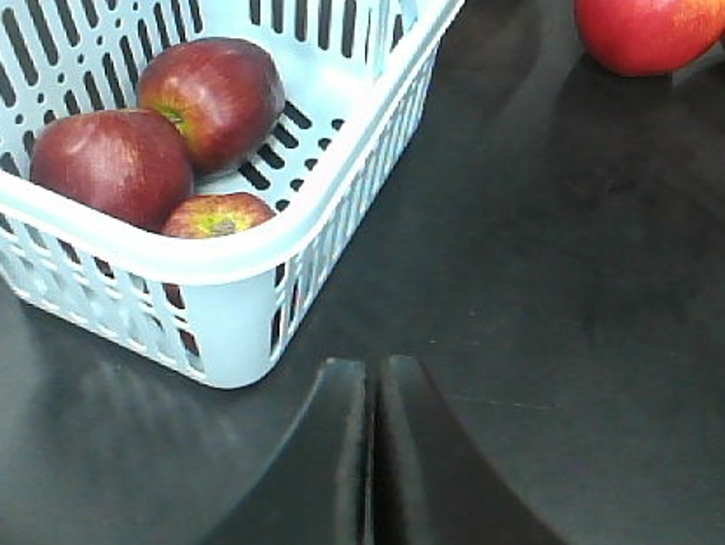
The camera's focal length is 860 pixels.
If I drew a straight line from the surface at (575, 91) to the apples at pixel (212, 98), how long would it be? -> 0.26 m
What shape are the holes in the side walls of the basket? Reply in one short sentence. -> Most of them are long, narrow slots.
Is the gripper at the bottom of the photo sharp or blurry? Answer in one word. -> Blurry
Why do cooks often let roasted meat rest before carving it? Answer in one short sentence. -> Resting helps the meat keep more of its juices when it is cut.
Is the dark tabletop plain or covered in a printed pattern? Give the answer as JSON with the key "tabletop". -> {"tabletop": "plain"}
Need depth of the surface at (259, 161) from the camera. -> 0.50 m
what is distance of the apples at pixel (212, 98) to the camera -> 0.45 m
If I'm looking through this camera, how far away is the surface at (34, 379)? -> 0.43 m
